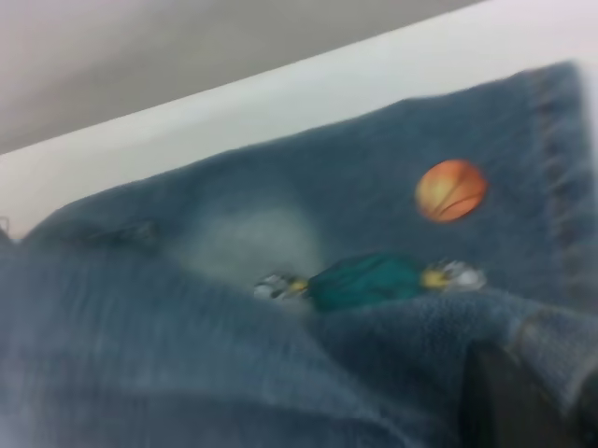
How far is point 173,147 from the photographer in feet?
1.543

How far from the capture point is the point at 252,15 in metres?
0.420

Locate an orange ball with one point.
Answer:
(450, 189)

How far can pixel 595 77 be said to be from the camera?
26.8 cm

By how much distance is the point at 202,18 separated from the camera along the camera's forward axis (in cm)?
43.4
